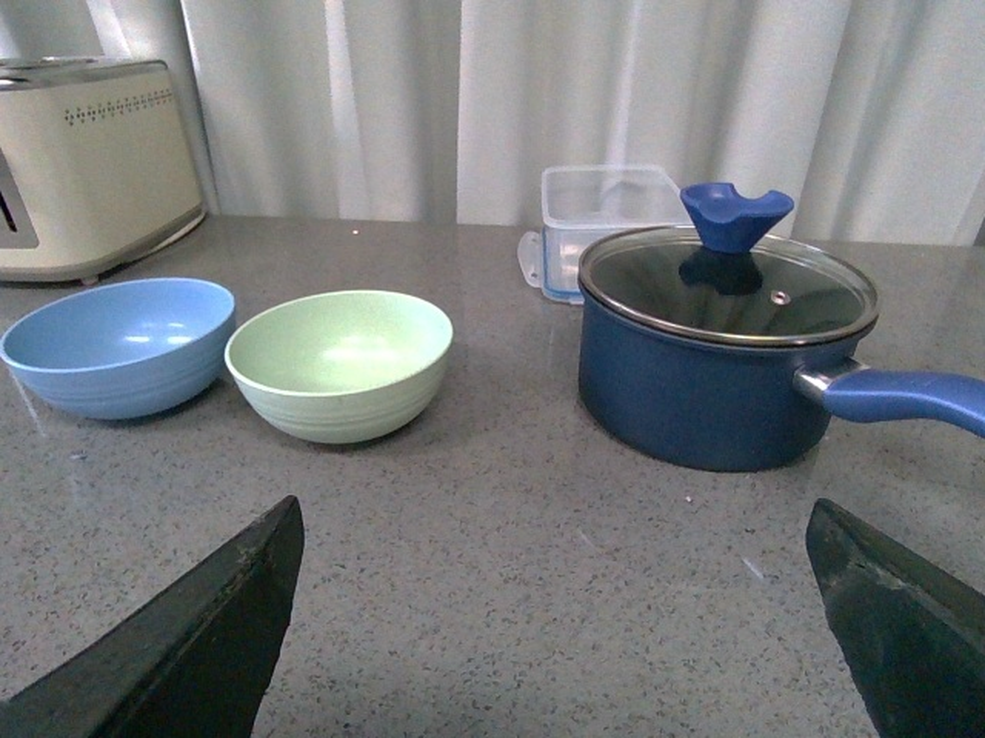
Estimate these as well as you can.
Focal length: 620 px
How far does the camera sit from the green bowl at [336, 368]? 41.4cm.
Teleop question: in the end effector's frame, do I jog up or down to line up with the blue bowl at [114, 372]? Down.
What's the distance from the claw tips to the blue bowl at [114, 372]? 31.5cm.
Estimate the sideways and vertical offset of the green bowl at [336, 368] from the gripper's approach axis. 11.5cm left and 13.3cm down.
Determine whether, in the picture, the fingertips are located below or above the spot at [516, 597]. Above.
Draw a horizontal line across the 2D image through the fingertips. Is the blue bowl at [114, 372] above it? Yes.
